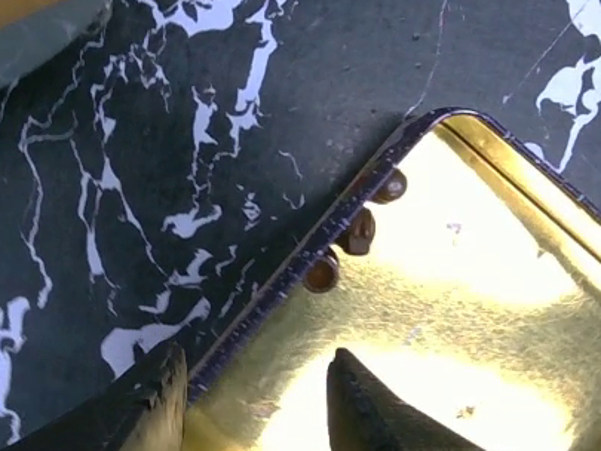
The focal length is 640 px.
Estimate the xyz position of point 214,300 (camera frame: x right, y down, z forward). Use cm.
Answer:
(-3.4, 3.0, 25.2)

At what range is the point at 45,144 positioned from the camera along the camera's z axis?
245 millimetres

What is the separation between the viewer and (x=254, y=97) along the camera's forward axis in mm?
246

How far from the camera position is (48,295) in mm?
251

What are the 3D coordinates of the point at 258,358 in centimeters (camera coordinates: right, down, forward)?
(-1.7, 5.3, 25.1)

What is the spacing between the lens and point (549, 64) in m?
0.247

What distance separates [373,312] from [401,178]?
52 mm

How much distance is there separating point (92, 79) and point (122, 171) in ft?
0.117

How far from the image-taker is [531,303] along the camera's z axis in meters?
0.251

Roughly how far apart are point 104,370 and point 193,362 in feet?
0.122

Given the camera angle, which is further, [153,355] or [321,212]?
[321,212]

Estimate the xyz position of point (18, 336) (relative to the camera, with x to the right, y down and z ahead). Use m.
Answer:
(-0.115, 0.045, 0.252)

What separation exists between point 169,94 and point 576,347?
0.607 feet

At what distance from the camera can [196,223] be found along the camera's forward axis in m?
0.250

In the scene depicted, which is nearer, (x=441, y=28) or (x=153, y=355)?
(x=153, y=355)

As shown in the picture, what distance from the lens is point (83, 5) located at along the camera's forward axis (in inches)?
6.66

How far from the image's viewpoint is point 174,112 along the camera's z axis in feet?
0.805

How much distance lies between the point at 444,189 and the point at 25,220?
0.162 metres

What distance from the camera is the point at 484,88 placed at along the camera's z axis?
247 millimetres

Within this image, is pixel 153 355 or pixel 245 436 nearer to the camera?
pixel 153 355

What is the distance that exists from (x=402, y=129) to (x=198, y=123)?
0.077m
